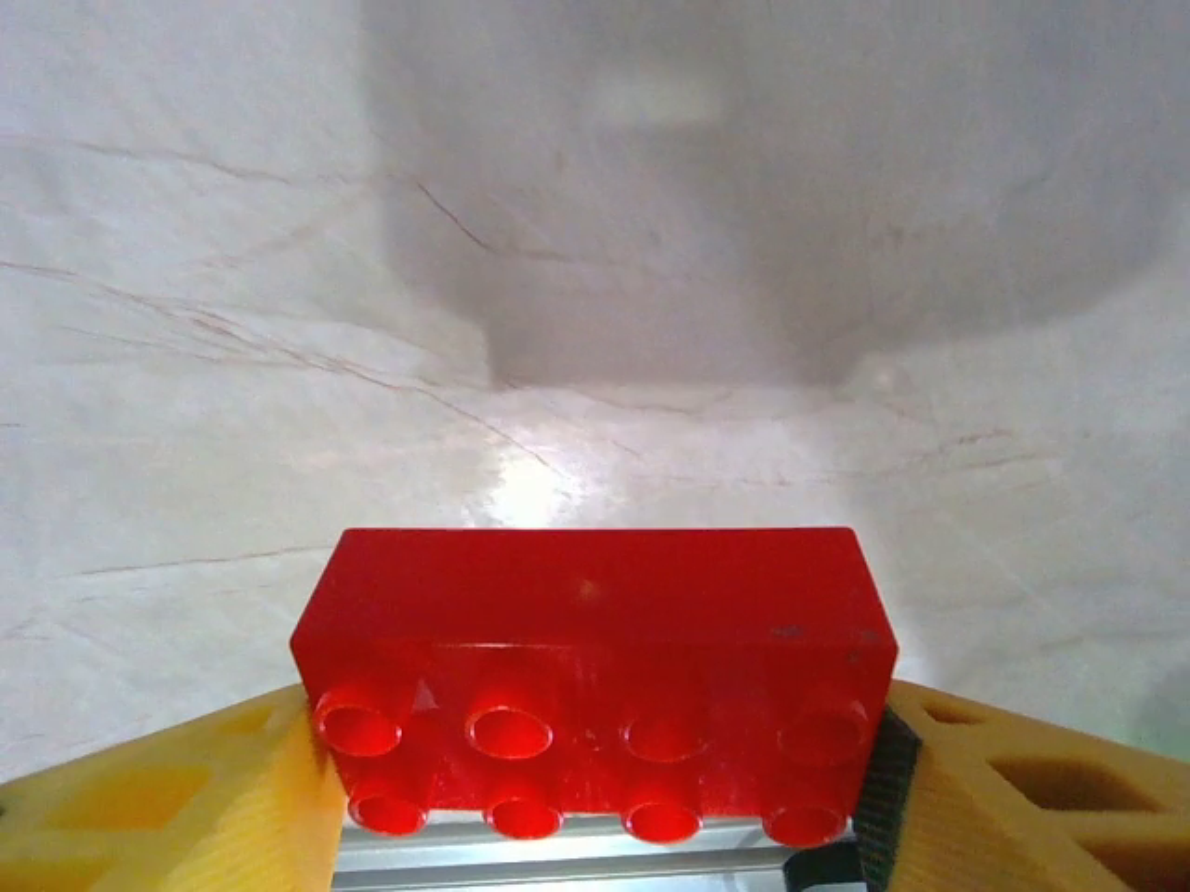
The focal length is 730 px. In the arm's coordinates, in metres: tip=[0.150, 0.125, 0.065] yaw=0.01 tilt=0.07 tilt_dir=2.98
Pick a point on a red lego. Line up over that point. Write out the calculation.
Red lego: at (595, 679)
Where the gripper would land: (598, 723)
Error right in the image ≈ 0.001 m
Error up in the image ≈ 0.018 m
Image right, in the arm's axes = (cos(yaw), sin(yaw)) = (cos(0.01), sin(0.01)) = (1.000, 0.010)
Image up, in the arm's axes = (-sin(yaw), cos(yaw)) = (-0.010, 1.000)
Move = error right × image right + error up × image up = 0.001 × (1.000, 0.010) + 0.018 × (-0.010, 1.000) = (0.001, 0.018) m
New position = tip + move = (0.150, 0.125) + (0.001, 0.018) = (0.151, 0.143) m
Length of the move = √(0.001² + 0.018²) = 0.018 m
Already lined up (within 0.02 m)? 0.018 < 0.02, so yes
